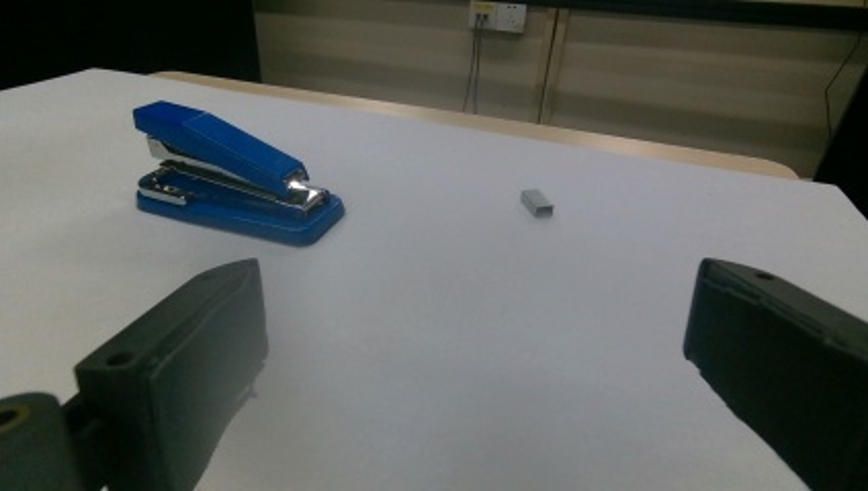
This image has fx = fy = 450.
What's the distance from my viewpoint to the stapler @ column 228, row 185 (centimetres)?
About 27.3 cm

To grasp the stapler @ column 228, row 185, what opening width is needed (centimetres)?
About 5.9 cm

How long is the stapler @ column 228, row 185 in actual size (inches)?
About 5.0 in

